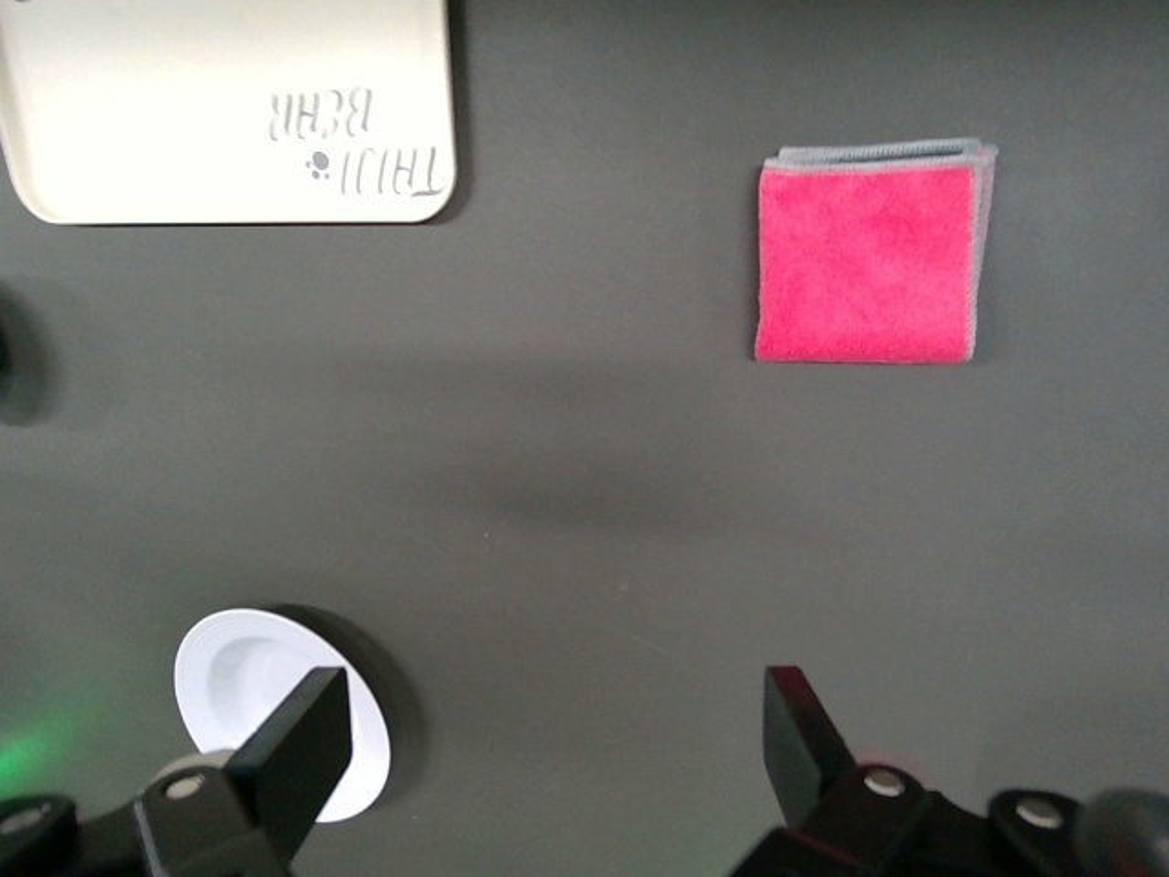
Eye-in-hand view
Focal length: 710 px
Operator: The pink cloth at (870, 229) — how wide is it in reality? Answer in m. Reply in plain English.
Robot: Edge to edge, the pink cloth at (870, 229) spans 0.119 m.
Operator: which of the plate at (242, 658) and the pink cloth at (870, 229) does the camera see from farther away
Reply in plain English.
Robot: Depth comparison of the plate at (242, 658) and the pink cloth at (870, 229): the farther is the plate.
